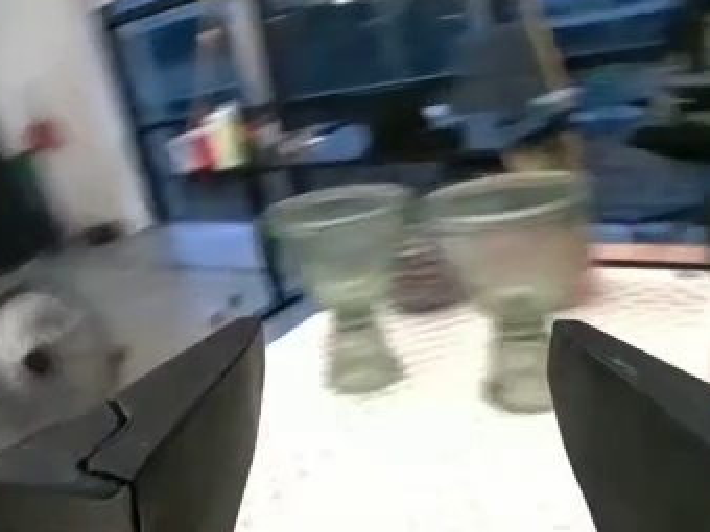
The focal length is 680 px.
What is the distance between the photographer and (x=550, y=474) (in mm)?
259

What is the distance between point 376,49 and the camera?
3587 millimetres

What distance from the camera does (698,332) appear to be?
1.039ft

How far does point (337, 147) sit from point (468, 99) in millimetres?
929

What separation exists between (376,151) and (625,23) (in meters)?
1.314

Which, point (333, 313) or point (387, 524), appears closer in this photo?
point (387, 524)

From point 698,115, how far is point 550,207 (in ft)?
3.714

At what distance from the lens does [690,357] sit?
0.966 feet

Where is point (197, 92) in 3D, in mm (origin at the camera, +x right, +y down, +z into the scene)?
(-1017, -1118, 4281)

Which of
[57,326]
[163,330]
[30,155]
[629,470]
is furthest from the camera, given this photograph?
[30,155]

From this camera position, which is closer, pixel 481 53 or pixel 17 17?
pixel 481 53

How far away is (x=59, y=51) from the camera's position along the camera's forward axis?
14.539 feet

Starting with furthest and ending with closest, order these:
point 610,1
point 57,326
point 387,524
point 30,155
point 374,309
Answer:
point 30,155 > point 610,1 > point 57,326 > point 374,309 > point 387,524

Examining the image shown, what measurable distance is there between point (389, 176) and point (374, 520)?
7.844 feet

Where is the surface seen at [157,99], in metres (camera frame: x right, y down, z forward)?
(-1.328, -1.124, 4.460)

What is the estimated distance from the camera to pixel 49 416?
7.934 ft

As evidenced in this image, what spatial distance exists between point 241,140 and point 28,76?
2.398 metres

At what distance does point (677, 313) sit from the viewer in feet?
1.124

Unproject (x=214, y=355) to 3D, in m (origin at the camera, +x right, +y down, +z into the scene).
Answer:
(-0.019, 0.012, 0.089)

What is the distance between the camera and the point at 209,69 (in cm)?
415.7

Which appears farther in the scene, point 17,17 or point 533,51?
point 17,17

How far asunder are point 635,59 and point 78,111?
3.546 metres

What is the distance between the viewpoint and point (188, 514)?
2.86 inches
